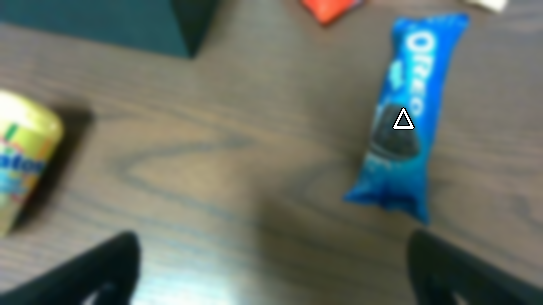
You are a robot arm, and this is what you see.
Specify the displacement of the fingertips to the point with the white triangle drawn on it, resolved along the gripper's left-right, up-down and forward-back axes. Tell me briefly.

About 9.2 cm right, 1.3 cm up and 11.0 cm forward.

